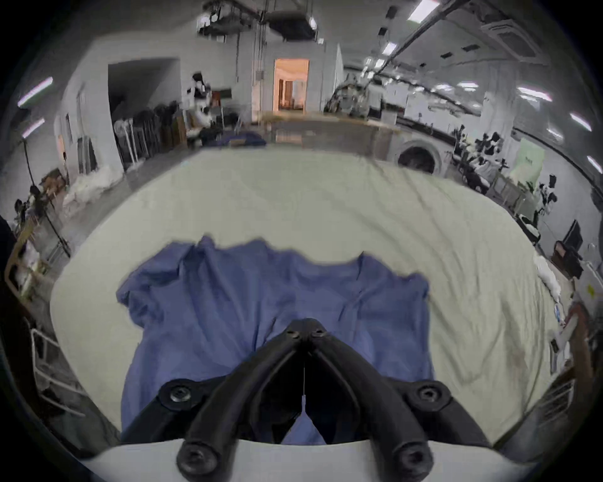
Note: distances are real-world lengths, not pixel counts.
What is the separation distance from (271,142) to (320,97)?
5672 millimetres

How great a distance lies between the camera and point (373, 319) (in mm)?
223

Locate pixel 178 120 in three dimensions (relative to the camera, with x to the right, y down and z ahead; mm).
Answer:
(-2936, -2867, 2943)

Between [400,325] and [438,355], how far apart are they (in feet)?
0.293

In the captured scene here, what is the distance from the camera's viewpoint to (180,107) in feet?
7.319

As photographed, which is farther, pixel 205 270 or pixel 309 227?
pixel 309 227

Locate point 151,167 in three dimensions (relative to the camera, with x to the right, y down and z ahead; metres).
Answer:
(-2.664, -1.322, 2.265)

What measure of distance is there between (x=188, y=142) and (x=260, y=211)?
12.011 ft

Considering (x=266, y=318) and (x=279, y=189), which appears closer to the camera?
(x=266, y=318)

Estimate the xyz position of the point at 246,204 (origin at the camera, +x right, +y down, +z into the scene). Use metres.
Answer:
(-0.124, -0.082, 0.381)

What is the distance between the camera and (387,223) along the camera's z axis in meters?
0.389

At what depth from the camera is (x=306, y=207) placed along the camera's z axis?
0.394m

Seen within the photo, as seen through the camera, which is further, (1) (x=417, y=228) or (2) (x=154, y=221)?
(1) (x=417, y=228)

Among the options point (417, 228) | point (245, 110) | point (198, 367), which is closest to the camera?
point (198, 367)

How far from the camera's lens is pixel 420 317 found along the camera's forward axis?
0.227 metres

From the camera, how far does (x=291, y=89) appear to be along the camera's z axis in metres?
4.809

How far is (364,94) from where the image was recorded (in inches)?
34.21

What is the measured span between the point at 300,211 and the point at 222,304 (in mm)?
249

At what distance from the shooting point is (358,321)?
0.219 m

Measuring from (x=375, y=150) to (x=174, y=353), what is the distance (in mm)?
1559

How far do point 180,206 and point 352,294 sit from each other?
1.370 ft

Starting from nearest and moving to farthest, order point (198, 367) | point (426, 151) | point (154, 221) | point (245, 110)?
point (198, 367), point (154, 221), point (426, 151), point (245, 110)

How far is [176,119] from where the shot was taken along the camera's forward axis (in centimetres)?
285.5
